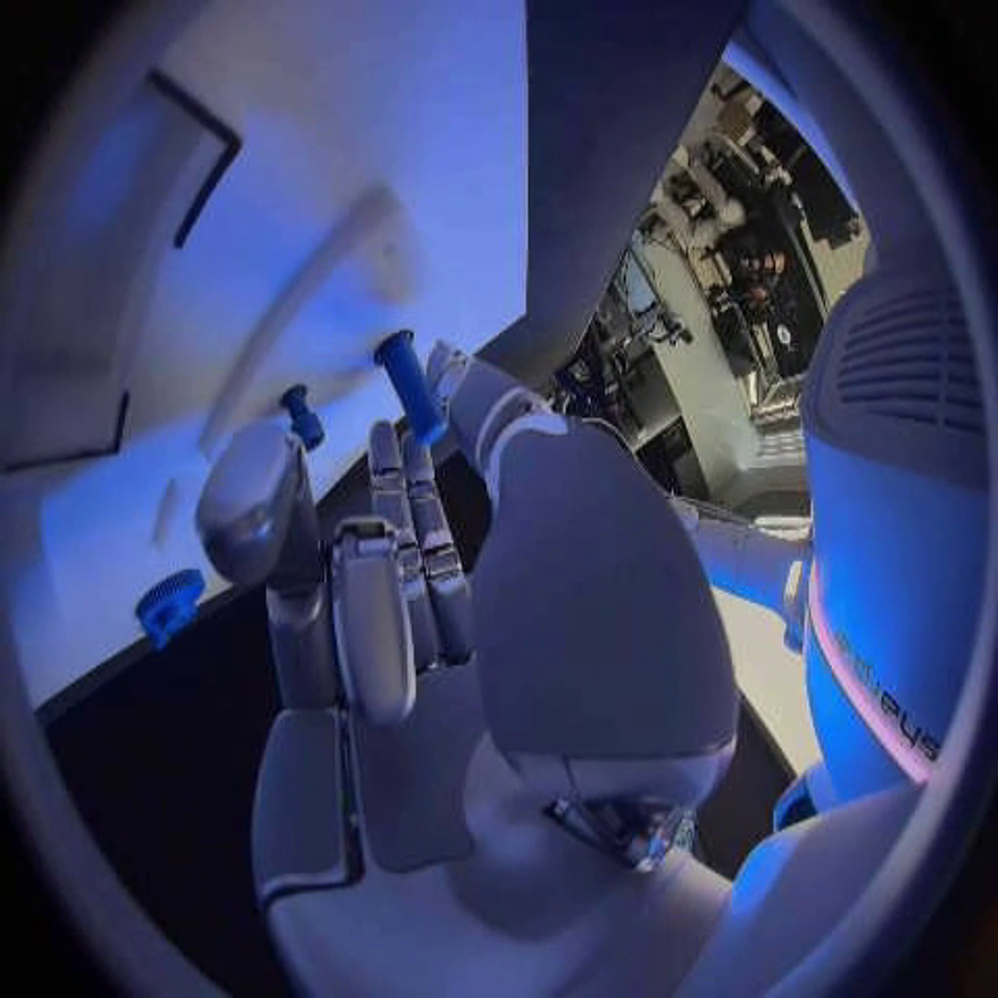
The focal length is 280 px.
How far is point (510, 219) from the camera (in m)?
0.104
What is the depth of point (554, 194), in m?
0.103
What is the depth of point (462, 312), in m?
0.150
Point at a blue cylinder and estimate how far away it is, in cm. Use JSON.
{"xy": [396, 354], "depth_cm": 11.6}
